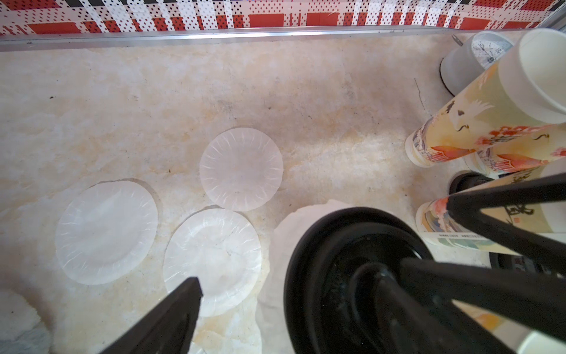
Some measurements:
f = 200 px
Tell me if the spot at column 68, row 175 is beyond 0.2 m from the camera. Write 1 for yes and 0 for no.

1

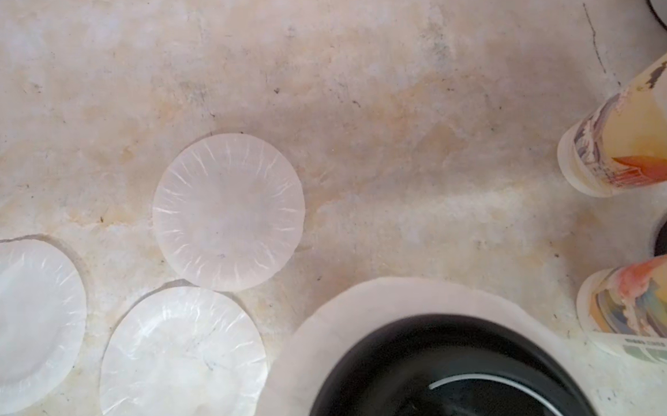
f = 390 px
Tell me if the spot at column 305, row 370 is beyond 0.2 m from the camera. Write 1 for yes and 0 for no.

0

